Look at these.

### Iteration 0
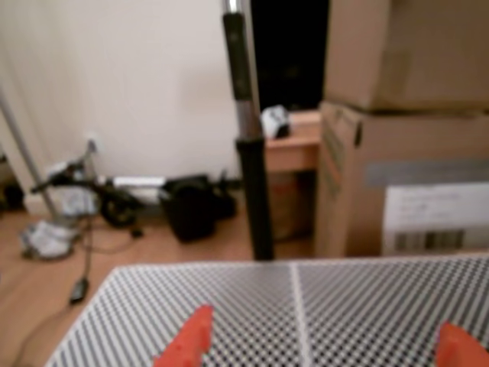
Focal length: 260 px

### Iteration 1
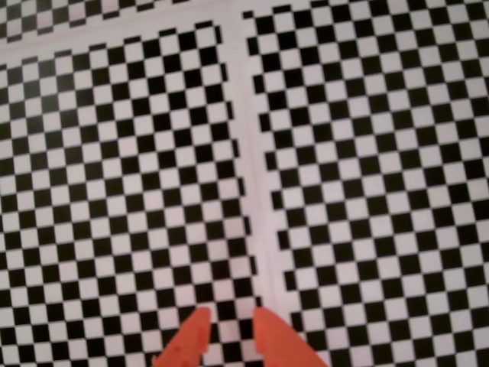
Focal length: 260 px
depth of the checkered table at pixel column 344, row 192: 8.8 centimeters
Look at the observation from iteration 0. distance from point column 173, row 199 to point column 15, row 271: 78.7 centimeters
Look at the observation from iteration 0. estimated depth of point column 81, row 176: 140.2 centimeters
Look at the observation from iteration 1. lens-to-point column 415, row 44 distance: 8.8 centimeters
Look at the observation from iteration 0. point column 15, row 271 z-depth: 118.5 centimeters
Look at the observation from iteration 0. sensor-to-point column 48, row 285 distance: 109.4 centimeters
